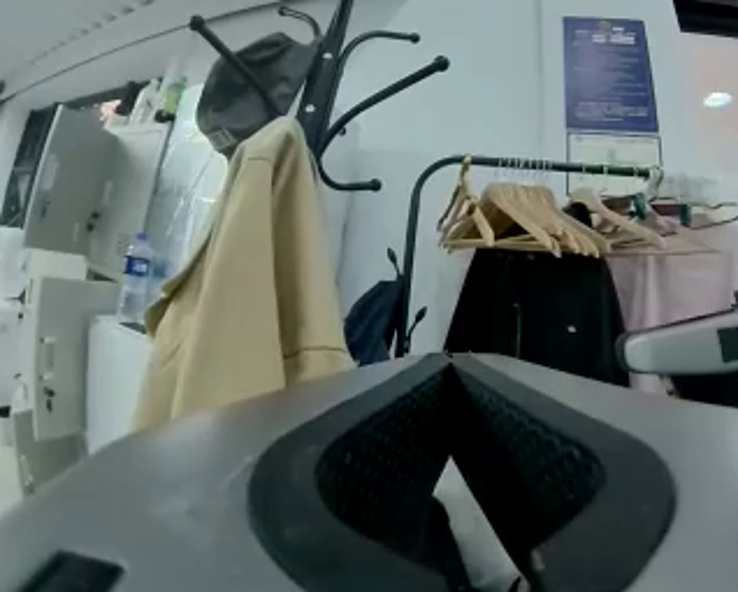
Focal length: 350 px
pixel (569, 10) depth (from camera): 32 inches
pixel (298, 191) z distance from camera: 13 inches
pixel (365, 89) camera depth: 44 inches
